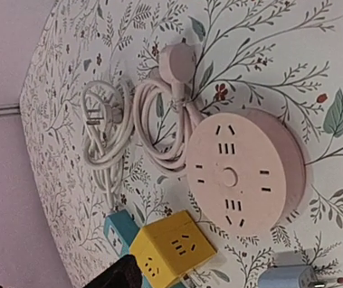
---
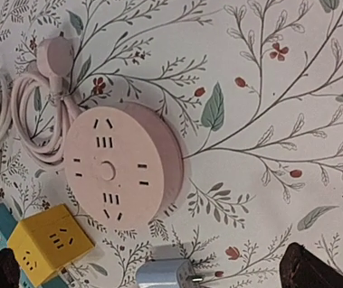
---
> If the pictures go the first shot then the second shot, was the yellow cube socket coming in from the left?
no
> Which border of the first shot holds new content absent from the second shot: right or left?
left
